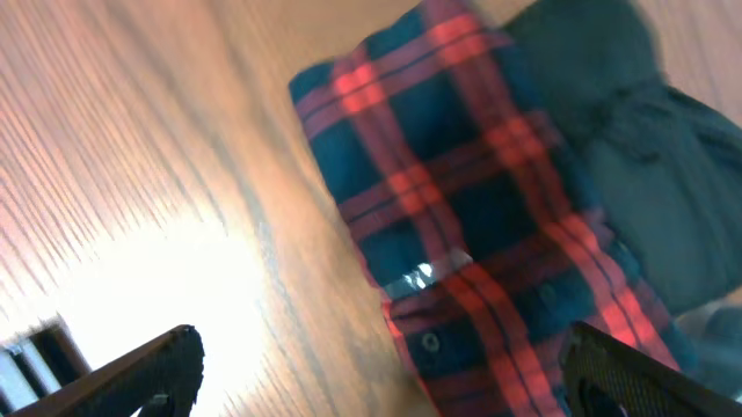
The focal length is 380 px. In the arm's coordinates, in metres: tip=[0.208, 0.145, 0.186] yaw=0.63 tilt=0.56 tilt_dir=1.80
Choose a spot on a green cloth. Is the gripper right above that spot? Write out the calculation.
Green cloth: pixel (657, 145)
Going straight down, the gripper lands at: (308, 267)
Offset right in the picture ≈ 0.291 m
Offset up in the picture ≈ 0.104 m
Picture right, in the arm's axes = (cos(yaw), sin(yaw)) = (cos(0.63), sin(0.63)) = (0.808, 0.589)
Picture up, in the arm's axes = (-sin(yaw), cos(yaw)) = (-0.589, 0.808)
Move = offset right × picture right + offset up × picture up = 0.291 × (0.808, 0.589) + 0.104 × (-0.589, 0.808) = (0.174, 0.255) m
New position = tip + move = (0.208, 0.145) + (0.174, 0.255) = (0.382, 0.400) m
Length of the move = √(0.174² + 0.255²) = 0.309 m
Lined up (within 0.02 m)? 0.309 ≥ 0.02, so no
